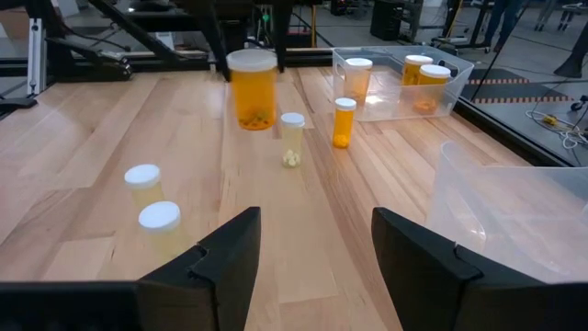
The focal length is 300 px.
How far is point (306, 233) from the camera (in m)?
0.280
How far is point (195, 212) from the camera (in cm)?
29.9
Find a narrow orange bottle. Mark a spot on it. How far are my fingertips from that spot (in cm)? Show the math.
Where the fingertips would meet: pixel (321, 217), depth ≈ 10.9 cm
Narrow orange bottle: pixel (342, 122), depth ≈ 38.8 cm
Forward = object depth − fingertip depth = 38.8 − 10.9 = 27.9 cm
Right of the fingertips ≈ 5.4 cm
Down from the fingertips ≈ -7.6 cm
Distance = √(forward² + right² + down²) = √(27.9² + 5.4² + (-7.6)²) = 29.4 cm
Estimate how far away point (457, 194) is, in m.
0.287
